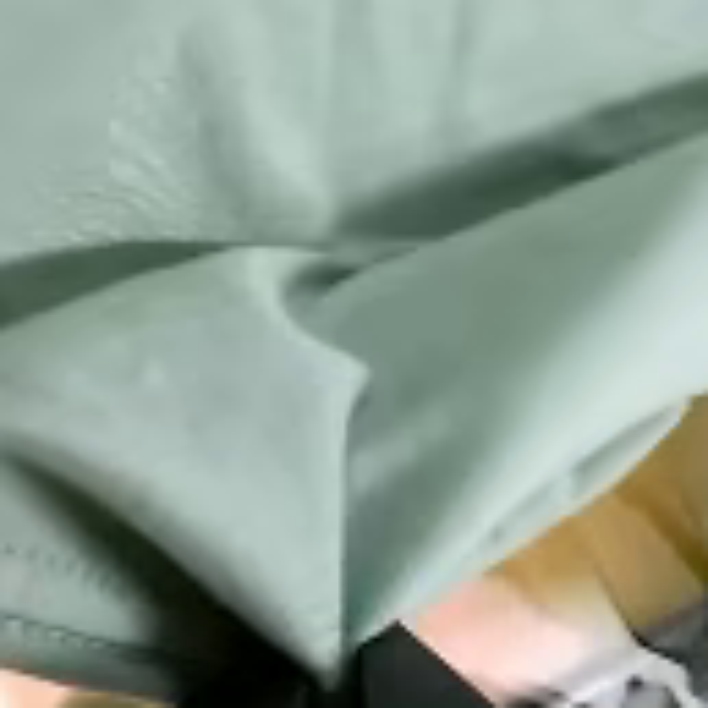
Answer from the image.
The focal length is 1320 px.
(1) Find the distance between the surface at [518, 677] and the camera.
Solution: 426 mm
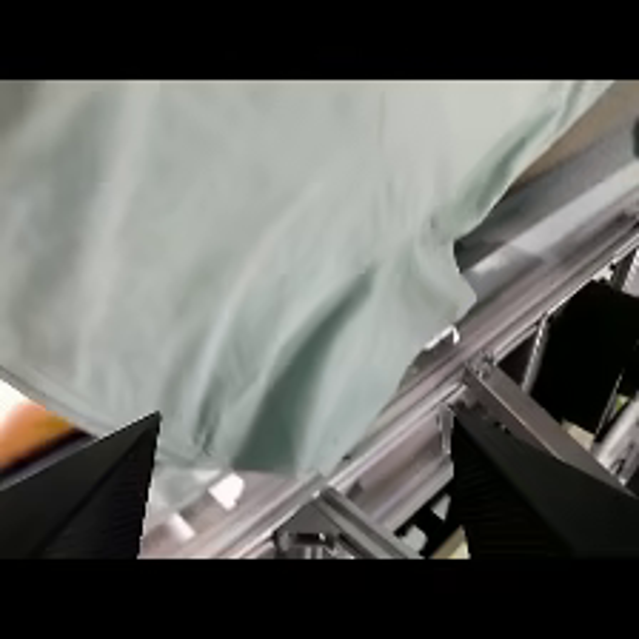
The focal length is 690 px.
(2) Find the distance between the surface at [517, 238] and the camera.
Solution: 536 mm
